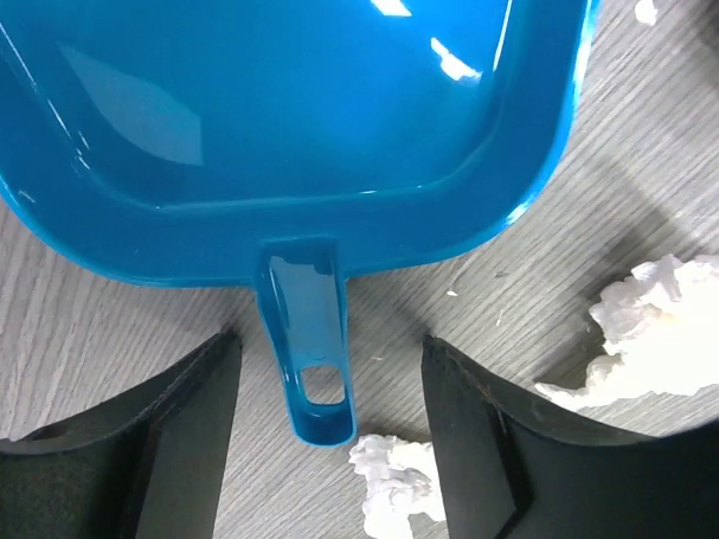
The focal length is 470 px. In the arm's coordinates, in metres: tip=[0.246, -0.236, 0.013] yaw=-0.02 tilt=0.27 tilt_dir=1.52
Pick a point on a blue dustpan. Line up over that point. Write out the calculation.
Blue dustpan: at (286, 148)
Spot straight below the gripper: (330, 343)
Gap right in the image ~ -0.010 m
Gap up in the image ~ 0.064 m
Image right, in the arm's axes = (cos(yaw), sin(yaw)) = (cos(-0.02), sin(-0.02)) = (1.000, -0.020)
Image up, in the arm's axes = (-sin(yaw), cos(yaw)) = (0.020, 1.000)
Move = gap right * image right + gap up * image up = -0.010 * (1.000, -0.020) + 0.064 * (0.020, 1.000) = (-0.009, 0.064) m
New position = tip + move = (0.246, -0.236) + (-0.009, 0.064) = (0.237, -0.172) m
Length of the move = sqrt((-0.009)**2 + 0.064**2) = 0.065 m
Lined up to begin with (within 0.02 m)? 0.065 >= 0.02, so no
